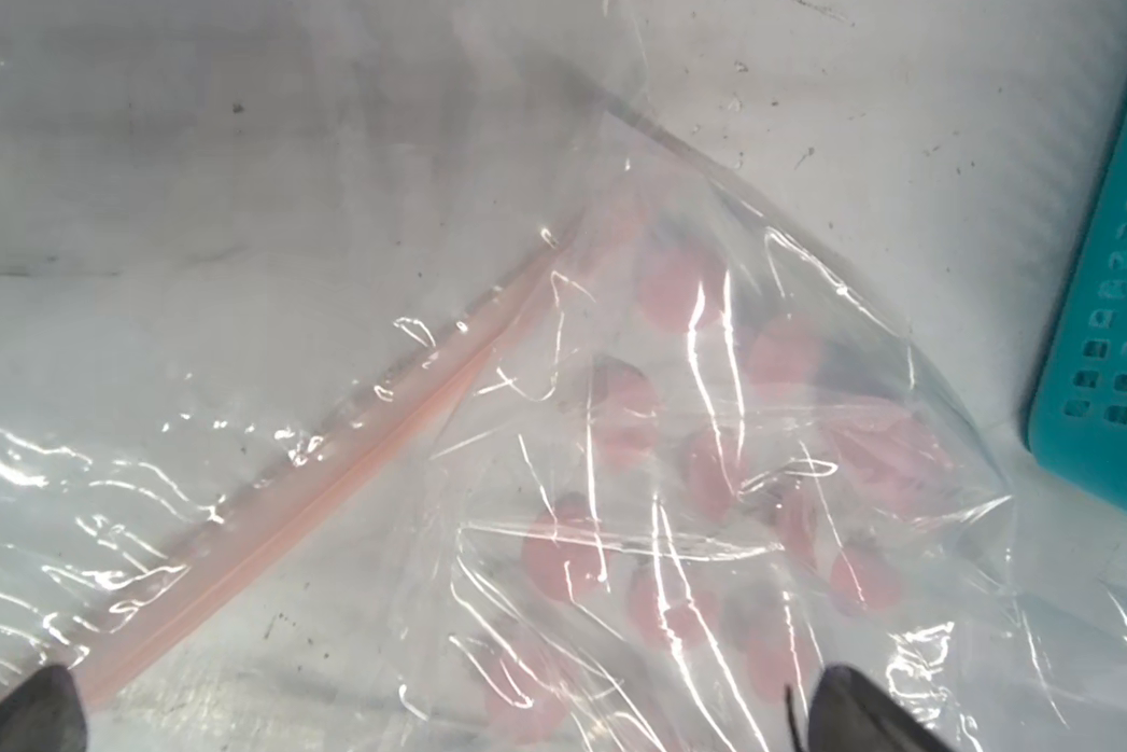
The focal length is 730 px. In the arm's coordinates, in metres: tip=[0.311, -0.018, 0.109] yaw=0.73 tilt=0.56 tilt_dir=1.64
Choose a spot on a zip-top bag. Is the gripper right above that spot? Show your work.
Zip-top bag: pixel (223, 219)
Going straight down, the gripper lands at: (326, 502)
Gap right in the picture: about -0.024 m
Gap up in the picture: about 0.065 m
Picture right, in the arm's axes = (cos(yaw), sin(yaw)) = (cos(0.73), sin(0.73)) = (0.745, 0.667)
Picture up, in the arm's axes = (-sin(yaw), cos(yaw)) = (-0.667, 0.745)
Move = gap right * picture right + gap up * picture up = -0.024 * (0.745, 0.667) + 0.065 * (-0.667, 0.745) = (-0.061, 0.032) m
New position = tip + move = (0.311, -0.018) + (-0.061, 0.032) = (0.250, 0.014) m
Length of the move = sqrt((-0.061)^2 + 0.032^2) = 0.069 m
Lined up (within 0.02 m)? 0.069 >= 0.02, so no
